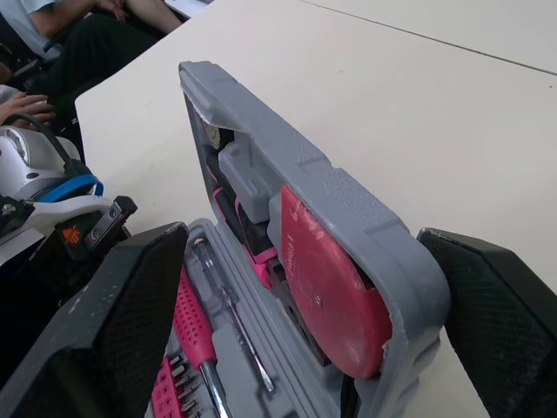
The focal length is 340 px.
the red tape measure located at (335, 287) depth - 8 cm.
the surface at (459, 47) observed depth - 32 cm.
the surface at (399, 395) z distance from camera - 9 cm.
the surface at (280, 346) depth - 20 cm.
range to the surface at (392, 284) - 7 cm.
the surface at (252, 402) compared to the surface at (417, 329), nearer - The surface at (417, 329).
